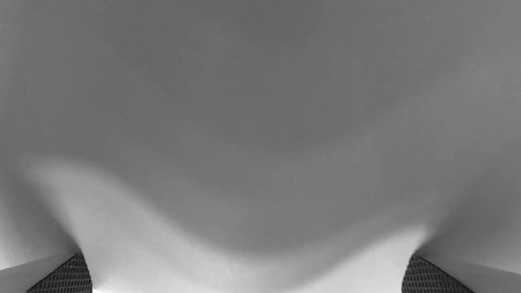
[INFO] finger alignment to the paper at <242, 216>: left 0.1 inches, up 0.8 inches
